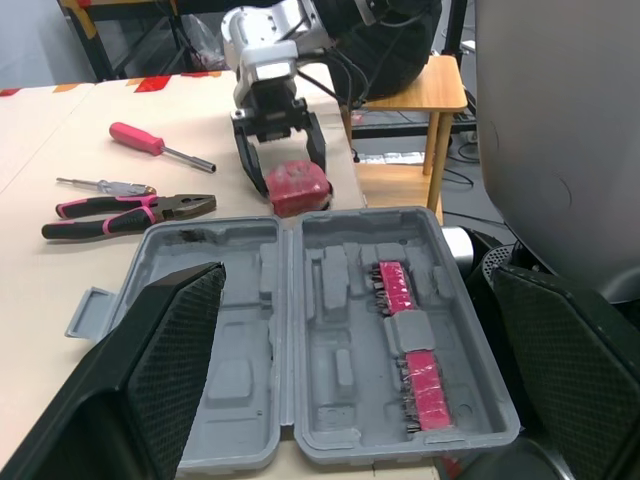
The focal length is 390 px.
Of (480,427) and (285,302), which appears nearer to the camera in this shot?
(480,427)

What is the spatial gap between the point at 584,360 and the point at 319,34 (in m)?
0.35

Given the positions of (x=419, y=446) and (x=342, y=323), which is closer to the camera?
(x=419, y=446)

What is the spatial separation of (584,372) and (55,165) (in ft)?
1.76

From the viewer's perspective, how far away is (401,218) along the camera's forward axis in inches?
13.08

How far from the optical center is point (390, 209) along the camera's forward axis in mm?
334

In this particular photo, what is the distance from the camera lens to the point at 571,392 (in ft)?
0.23

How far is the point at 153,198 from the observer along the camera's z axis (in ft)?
1.24

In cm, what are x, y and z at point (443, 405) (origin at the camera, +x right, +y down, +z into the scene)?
(6.6, 9.1, 21.6)

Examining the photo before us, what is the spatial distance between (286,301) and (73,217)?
0.813ft

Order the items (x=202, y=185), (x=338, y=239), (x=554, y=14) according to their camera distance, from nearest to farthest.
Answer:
1. (x=554, y=14)
2. (x=338, y=239)
3. (x=202, y=185)

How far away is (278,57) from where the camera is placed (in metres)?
0.34

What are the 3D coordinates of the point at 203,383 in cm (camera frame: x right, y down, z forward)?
(-2.6, 3.1, 8.4)

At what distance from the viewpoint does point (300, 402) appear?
8.54 inches

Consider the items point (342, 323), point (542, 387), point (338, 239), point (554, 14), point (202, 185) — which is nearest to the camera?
point (542, 387)

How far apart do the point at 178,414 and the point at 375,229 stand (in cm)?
27.2

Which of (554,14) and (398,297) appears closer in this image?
(554,14)

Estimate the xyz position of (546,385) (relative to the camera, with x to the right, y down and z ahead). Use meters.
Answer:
(0.045, 0.029, 0.078)

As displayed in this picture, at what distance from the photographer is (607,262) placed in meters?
0.20

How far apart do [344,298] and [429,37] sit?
0.82m

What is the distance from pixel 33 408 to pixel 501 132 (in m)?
0.33

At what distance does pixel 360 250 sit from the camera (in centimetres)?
31.2

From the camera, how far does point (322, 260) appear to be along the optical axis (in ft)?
1.00
